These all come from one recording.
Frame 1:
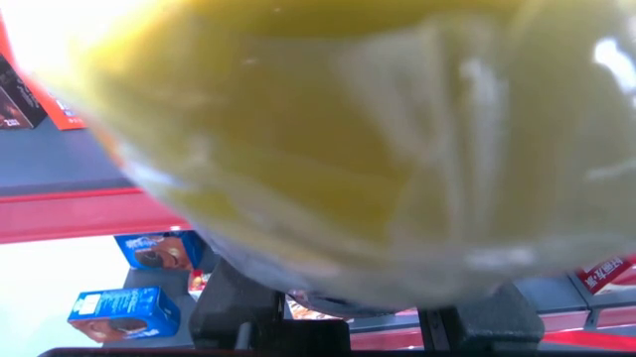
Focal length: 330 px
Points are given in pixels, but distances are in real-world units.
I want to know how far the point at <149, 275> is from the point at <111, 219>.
0.367 m
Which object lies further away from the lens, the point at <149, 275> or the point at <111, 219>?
the point at <149, 275>
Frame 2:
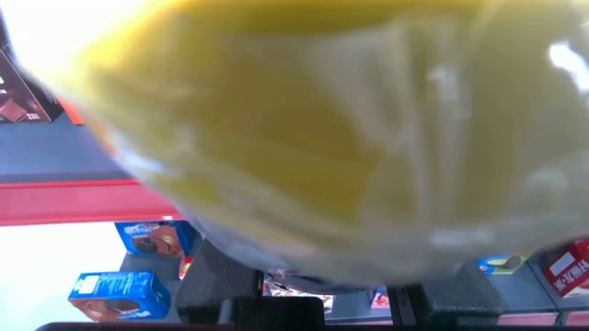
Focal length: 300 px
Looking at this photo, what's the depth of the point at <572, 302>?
0.548 m
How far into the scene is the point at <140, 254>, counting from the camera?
0.607 m
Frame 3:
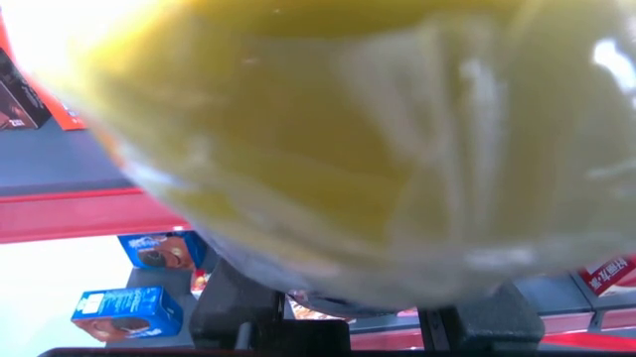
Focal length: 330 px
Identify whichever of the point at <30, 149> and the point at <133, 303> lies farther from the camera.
the point at <133, 303>
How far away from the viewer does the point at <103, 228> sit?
0.288 m
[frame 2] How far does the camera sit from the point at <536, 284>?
0.571 m
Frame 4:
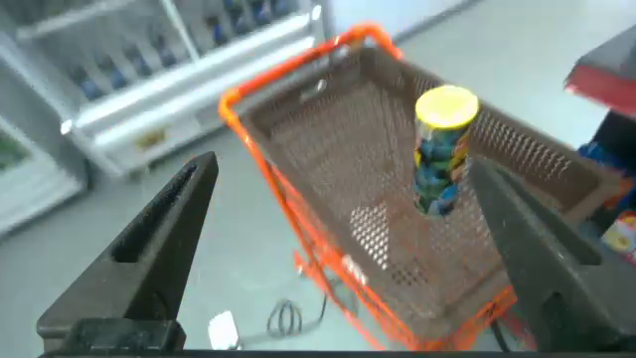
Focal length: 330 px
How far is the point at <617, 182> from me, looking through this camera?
0.430 m
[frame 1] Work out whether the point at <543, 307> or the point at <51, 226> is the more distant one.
the point at <543, 307>
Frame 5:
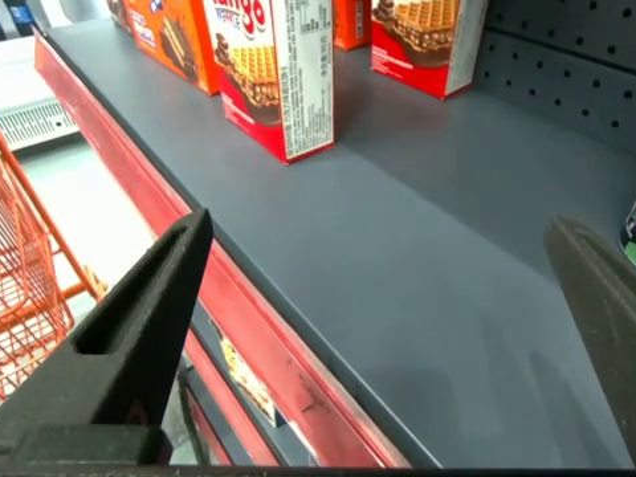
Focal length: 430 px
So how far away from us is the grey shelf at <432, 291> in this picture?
0.240 m
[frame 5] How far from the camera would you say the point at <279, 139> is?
0.330 m
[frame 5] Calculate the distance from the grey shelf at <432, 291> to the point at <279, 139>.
0.167 m
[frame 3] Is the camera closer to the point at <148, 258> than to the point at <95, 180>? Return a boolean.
false
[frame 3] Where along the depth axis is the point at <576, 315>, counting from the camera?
0.550 m
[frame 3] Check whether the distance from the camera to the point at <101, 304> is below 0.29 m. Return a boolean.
false
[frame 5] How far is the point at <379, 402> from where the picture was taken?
0.197 m
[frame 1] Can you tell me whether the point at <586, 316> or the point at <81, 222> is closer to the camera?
the point at <81, 222>
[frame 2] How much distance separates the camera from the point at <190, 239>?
0.569 m
